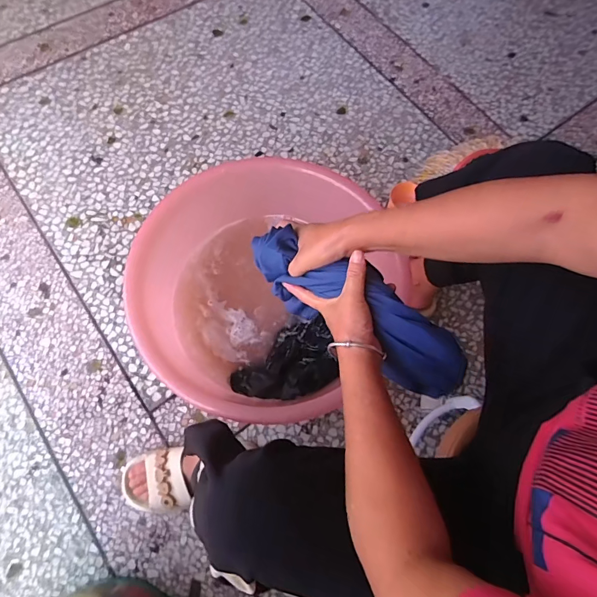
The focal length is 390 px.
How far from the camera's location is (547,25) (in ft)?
4.126

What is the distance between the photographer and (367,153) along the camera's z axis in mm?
1036

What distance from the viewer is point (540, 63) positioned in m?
1.201

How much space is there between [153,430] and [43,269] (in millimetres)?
444

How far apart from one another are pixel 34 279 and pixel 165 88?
0.620 meters

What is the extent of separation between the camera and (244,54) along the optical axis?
45.39 inches

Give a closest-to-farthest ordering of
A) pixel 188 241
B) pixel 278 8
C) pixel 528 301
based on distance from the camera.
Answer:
pixel 528 301 < pixel 188 241 < pixel 278 8

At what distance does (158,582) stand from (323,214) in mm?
766

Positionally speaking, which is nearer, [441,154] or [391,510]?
[391,510]

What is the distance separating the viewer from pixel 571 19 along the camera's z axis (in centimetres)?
127.4

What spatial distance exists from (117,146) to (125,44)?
381 millimetres

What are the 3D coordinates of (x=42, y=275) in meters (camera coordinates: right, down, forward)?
(-0.565, -0.050, 0.868)

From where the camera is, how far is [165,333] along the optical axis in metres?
0.781

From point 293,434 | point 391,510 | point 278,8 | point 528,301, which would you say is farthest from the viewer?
point 278,8

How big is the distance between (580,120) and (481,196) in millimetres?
1066

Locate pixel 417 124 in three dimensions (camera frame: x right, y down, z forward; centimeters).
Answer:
(32.7, -47.7, 108.2)

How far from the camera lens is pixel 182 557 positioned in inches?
27.50

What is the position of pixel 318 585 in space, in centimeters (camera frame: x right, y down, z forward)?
(1.7, 24.7, 33.8)

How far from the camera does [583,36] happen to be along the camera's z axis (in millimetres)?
1257

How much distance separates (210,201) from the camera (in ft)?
2.693

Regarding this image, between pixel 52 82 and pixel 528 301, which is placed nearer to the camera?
pixel 528 301

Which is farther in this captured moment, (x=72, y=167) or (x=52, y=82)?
(x=52, y=82)

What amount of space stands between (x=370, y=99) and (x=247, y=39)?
42.4cm
